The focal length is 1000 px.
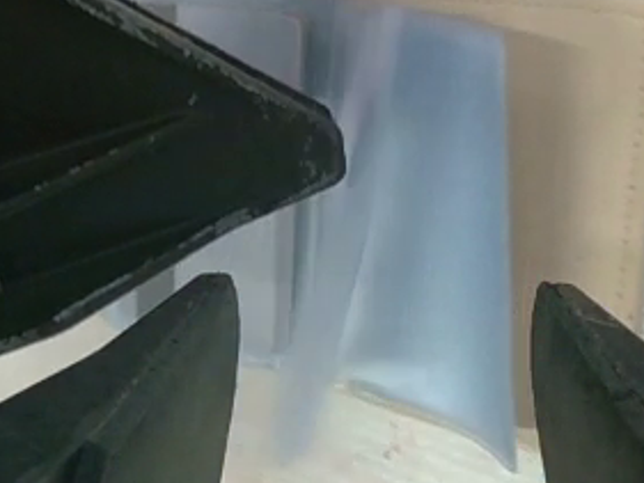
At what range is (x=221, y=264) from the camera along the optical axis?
0.262 m

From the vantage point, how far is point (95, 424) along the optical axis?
9.0 cm

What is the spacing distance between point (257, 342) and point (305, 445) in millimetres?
35

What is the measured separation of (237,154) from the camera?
0.189 m

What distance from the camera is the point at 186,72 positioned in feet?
0.580

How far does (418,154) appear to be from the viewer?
0.223 meters

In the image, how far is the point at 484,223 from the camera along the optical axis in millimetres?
221

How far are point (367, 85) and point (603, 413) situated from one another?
14.2cm

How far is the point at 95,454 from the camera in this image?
3.28 inches

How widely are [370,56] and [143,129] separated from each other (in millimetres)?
68

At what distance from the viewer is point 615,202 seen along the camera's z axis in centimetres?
20.8

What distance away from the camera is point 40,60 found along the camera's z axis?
161mm

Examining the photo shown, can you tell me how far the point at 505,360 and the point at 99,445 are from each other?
6.13 inches

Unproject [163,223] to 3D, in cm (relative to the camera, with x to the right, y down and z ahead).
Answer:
(-2.9, -0.4, 18.6)

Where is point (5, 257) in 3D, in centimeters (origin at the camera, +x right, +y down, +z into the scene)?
(-5.2, 0.2, 16.8)

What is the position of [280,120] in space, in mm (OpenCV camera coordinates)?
(-7, -23, 191)

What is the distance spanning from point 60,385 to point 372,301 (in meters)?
0.141

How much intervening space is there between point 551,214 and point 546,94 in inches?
1.04
